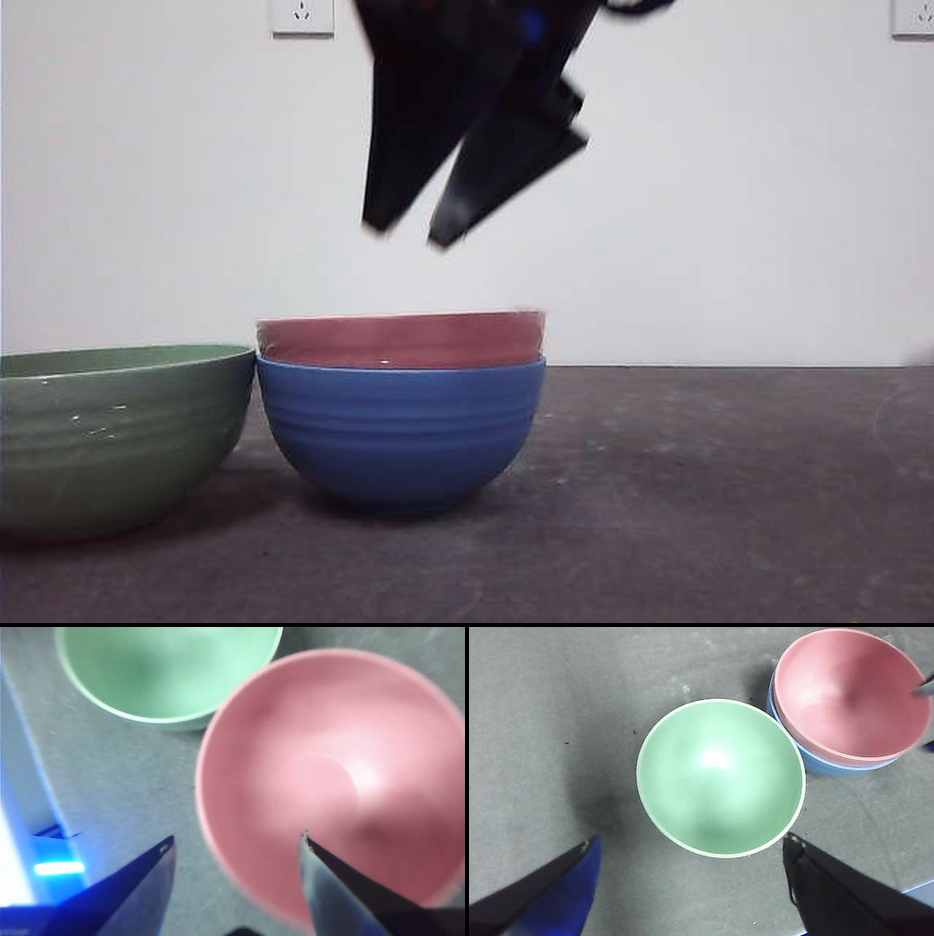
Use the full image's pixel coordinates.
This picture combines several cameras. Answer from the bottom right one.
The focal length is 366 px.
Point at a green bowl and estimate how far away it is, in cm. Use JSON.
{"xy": [722, 776], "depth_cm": 39.2}
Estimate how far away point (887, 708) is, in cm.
39.6
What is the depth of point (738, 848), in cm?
31.3
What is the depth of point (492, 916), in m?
0.078
